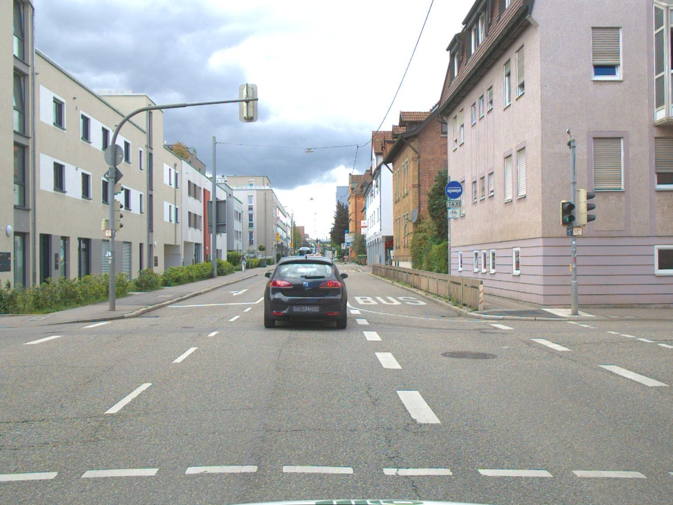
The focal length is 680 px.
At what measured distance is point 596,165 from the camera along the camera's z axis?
1835 cm

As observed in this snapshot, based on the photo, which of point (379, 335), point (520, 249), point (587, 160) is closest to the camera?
point (379, 335)

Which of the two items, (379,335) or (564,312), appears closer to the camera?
(379,335)

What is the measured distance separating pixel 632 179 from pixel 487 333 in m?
7.65

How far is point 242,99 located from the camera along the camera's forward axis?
63.9 ft

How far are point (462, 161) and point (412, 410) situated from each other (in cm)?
2266

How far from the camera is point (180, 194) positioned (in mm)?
58905

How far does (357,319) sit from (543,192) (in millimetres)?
6191

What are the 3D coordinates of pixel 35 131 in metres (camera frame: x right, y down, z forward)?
(-12.68, -4.88, 28.59)

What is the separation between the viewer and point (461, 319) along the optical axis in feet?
56.8

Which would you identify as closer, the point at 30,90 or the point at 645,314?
the point at 645,314

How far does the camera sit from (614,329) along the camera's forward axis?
1393 centimetres

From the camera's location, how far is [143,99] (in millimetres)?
47642

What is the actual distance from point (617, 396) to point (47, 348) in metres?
8.84

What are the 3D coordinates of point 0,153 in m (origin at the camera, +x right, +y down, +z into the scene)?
(-12.69, -3.55, 25.57)

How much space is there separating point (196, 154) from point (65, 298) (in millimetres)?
55928

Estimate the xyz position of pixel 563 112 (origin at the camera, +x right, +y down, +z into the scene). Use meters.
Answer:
(6.11, -3.60, 18.32)

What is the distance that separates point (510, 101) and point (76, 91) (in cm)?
2219

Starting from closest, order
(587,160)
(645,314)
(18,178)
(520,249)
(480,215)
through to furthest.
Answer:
(645,314)
(587,160)
(520,249)
(480,215)
(18,178)

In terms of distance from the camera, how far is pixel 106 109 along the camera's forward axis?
1510 inches

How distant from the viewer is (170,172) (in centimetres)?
5528

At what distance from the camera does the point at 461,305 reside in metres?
19.6

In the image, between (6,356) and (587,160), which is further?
(587,160)
